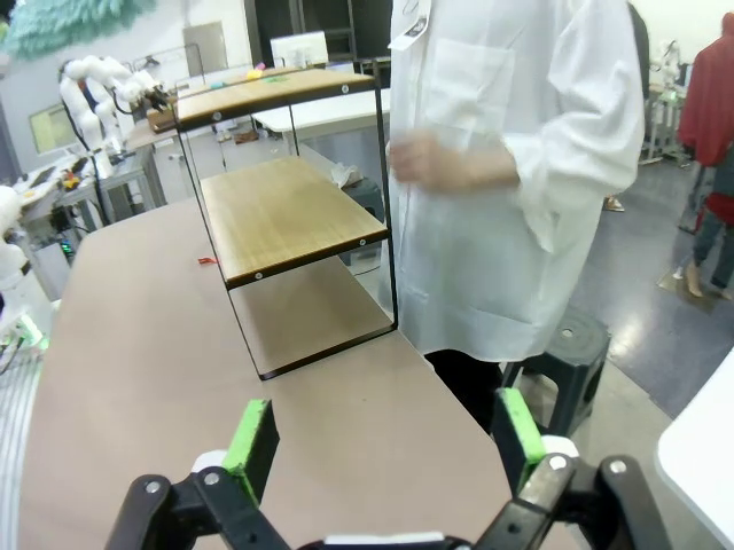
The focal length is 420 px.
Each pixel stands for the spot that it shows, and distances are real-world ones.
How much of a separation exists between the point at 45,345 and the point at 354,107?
1.744 metres

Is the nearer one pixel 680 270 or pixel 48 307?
pixel 48 307

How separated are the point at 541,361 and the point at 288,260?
3.086 ft

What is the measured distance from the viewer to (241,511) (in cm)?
8.3

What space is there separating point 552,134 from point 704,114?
1680 mm

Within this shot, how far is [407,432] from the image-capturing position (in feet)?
1.448

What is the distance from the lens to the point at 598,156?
428 millimetres

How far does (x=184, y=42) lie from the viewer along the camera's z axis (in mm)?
4960

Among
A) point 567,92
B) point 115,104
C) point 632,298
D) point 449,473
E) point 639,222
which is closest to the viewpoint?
point 449,473

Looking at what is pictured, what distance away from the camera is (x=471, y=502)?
1.184 ft

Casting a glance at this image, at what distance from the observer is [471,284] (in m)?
0.636

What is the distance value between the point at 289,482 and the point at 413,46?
616 millimetres

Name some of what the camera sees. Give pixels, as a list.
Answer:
- person [505, 195]

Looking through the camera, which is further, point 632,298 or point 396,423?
point 632,298

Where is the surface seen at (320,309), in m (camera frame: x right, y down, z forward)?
(-0.073, 0.037, 0.641)

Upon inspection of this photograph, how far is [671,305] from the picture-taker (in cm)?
169.1

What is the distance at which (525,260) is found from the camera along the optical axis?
0.572 metres

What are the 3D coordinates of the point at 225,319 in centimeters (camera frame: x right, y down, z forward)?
(-23.0, 5.4, 64.2)
